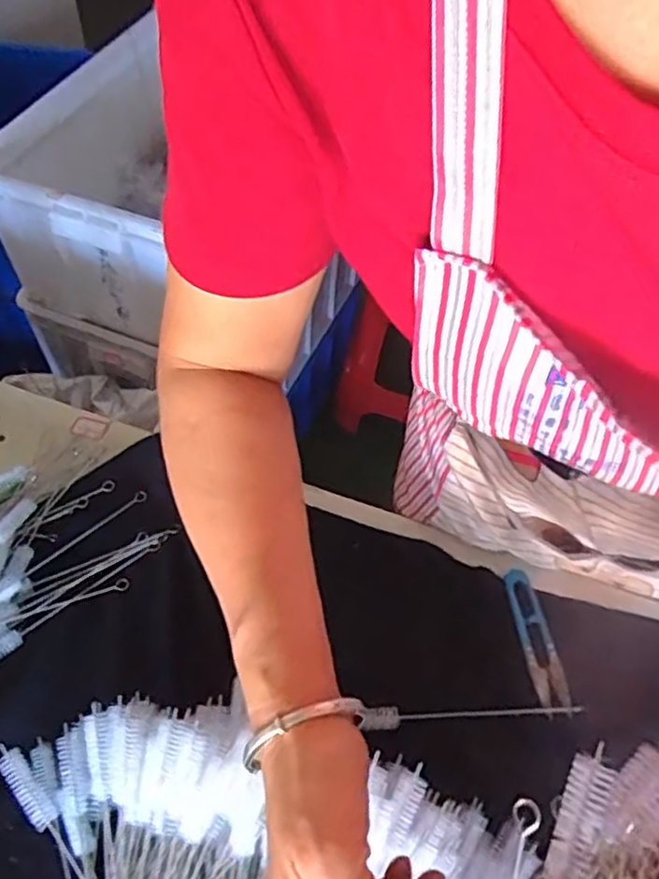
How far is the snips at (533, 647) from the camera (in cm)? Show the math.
Edges: (513, 568), (558, 708)
True size ≈ 12.1 cm
Size in the image = √((558 − 513)² + (708 − 568)²) = 147 px
Focal length ≈ 670 px
Distance = focal length × true size / size in the image = 670 × 12.1 / 147 = 55.1 cm
